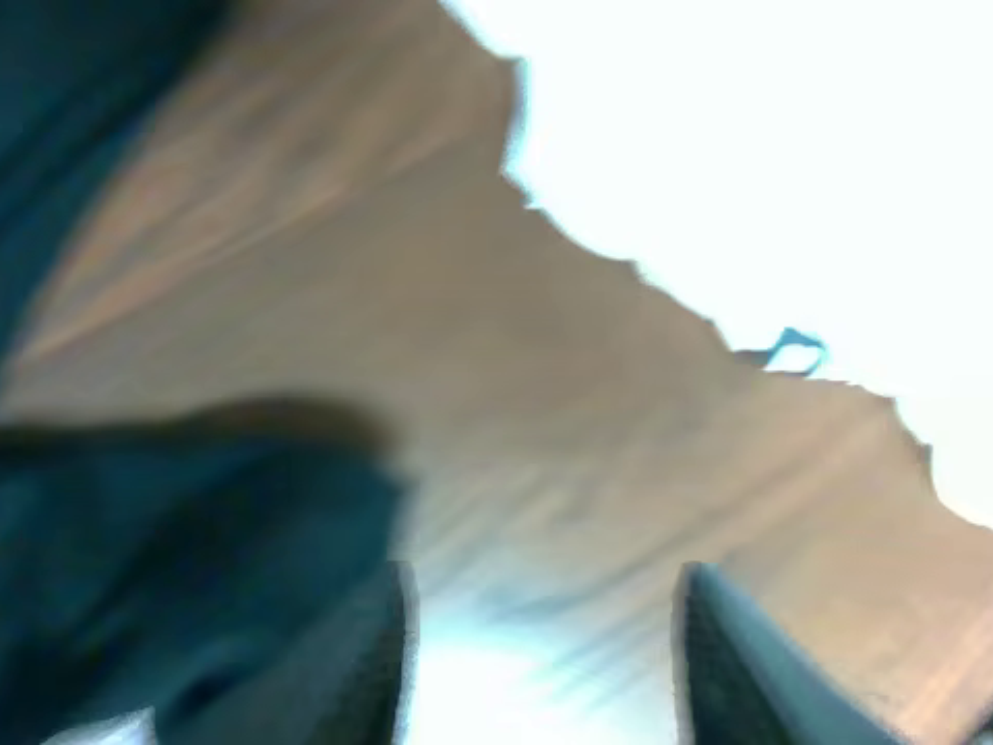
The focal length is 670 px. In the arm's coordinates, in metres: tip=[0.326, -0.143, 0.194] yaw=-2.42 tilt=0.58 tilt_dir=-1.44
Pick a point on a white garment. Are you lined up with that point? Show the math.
White garment: pixel (766, 145)
Spot straight below the gripper: (382, 471)
Offset right in the picture ≈ 0.189 m
Offset up in the picture ≈ 0.162 m
Picture right, in the arm's axes = (cos(yaw), sin(yaw)) = (cos(-2.42), sin(-2.42)) = (-0.751, -0.661)
Picture up, in the arm's axes = (-sin(yaw), cos(yaw)) = (0.661, -0.751)
Move = offset right × picture right + offset up × picture up = 0.189 × (-0.751, -0.661) + 0.162 × (0.661, -0.751) = (-0.035, -0.247) m
Goal = tip + move = (0.326, -0.143) + (-0.035, -0.247) = (0.291, -0.390) m
Distance to move = √((-0.035)² + (-0.247)²) = 0.249 m
Lined up (within 0.02 m)? 0.249 ≥ 0.02, so no
